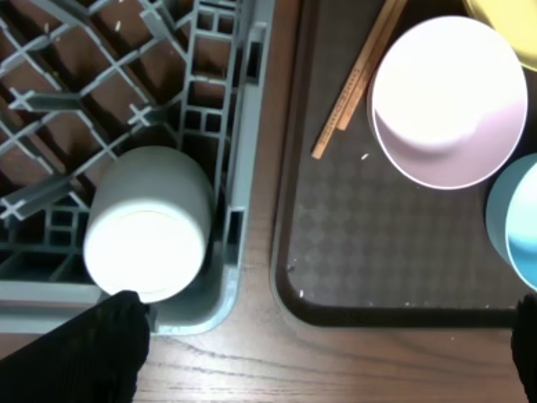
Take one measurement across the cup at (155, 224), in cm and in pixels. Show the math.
Real size ≈ 6.3 cm
Opposite edges: (90, 208), (209, 237)
Apparent size = √((209 - 90)² + (237 - 208)²) = 122 px
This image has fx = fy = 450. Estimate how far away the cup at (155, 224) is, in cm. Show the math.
Depth = focal length · real size / apparent size = 450 · 6.3 / 122 = 23.2 cm
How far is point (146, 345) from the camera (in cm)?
9.9
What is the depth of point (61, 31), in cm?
28.1
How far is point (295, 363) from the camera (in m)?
0.358
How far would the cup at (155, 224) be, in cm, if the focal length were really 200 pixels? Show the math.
Depth = focal length · real size / apparent size = 200 · 6.3 / 122 = 10.3 cm
